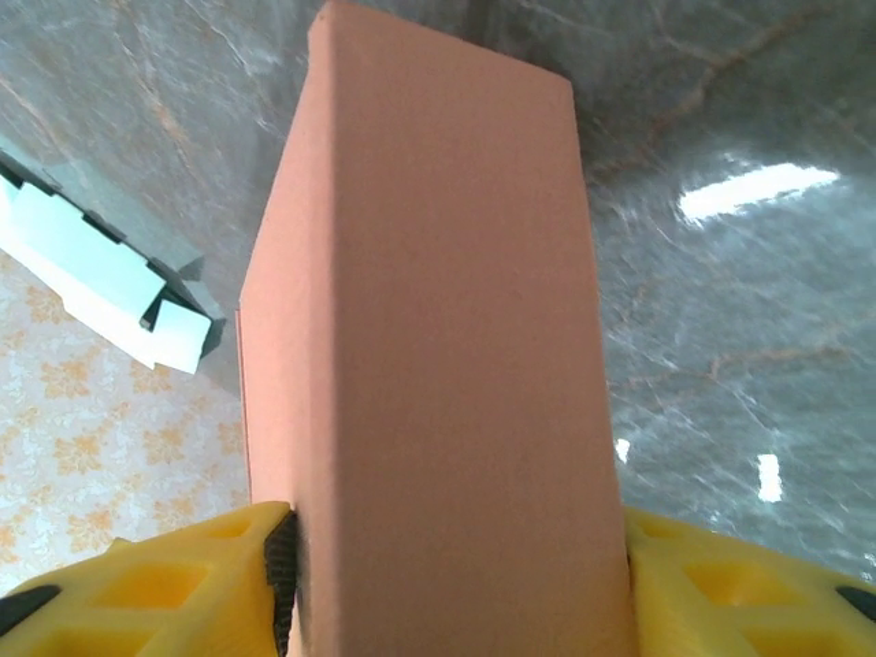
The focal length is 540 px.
Cam view up-or-down from the gripper's centerline for the salmon-coloured paper box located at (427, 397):
Up
